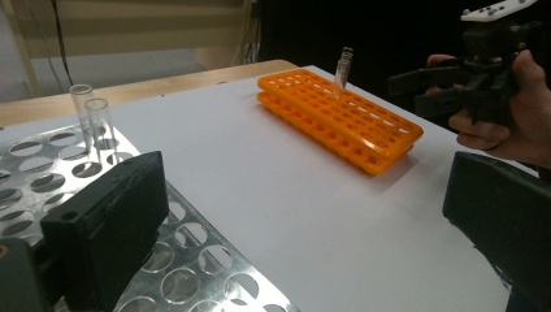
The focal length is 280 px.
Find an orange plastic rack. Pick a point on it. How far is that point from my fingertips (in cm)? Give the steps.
Where the fingertips would meet: pixel (299, 174), depth ~ 11.4 cm
Orange plastic rack: pixel (369, 135), depth ~ 37.4 cm
Forward = object depth - fingertip depth = 37.4 - 11.4 = 26.0 cm
Right of the fingertips ~ 11.5 cm
Down from the fingertips ~ -3.4 cm
Distance = sqrt(forward**2 + right**2 + down**2) = sqrt(26.0**2 + 11.5**2 + (-3.4)**2) = 28.6 cm
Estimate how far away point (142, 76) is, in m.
1.961
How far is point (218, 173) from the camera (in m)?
0.332
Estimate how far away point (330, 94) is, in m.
0.455
